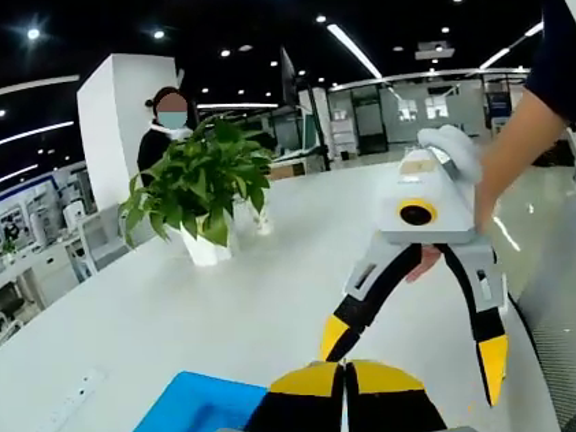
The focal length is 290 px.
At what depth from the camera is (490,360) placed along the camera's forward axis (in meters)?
0.14

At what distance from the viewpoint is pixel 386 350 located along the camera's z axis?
0.29 metres

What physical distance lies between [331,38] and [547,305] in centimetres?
482.1

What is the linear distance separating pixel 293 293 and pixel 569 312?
16.02 inches

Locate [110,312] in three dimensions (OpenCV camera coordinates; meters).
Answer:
(-0.430, 0.212, 0.560)

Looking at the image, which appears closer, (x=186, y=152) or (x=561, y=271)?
(x=561, y=271)

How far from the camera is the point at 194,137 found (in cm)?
64.0

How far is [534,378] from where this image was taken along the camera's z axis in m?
0.17

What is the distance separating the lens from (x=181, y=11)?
8.332 ft

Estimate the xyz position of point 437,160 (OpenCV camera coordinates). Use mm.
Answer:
(102, -40, 180)

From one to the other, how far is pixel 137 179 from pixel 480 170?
0.71 metres

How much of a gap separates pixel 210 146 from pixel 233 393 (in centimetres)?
52.9

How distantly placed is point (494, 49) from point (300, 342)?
6329 mm

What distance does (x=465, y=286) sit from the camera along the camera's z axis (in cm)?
18.0

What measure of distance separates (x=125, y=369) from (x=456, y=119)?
5999 mm

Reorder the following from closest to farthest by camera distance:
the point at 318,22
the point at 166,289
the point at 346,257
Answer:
the point at 346,257 < the point at 166,289 < the point at 318,22

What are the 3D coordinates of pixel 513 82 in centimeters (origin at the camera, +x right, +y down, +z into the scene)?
(438.7, -286.7, 407.0)

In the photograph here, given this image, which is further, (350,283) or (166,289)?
(166,289)

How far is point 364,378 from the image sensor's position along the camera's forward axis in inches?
3.48

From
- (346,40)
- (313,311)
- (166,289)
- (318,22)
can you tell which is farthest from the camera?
(346,40)

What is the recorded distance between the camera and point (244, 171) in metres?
0.60

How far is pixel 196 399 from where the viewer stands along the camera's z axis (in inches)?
10.13

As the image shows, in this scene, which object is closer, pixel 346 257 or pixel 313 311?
pixel 313 311
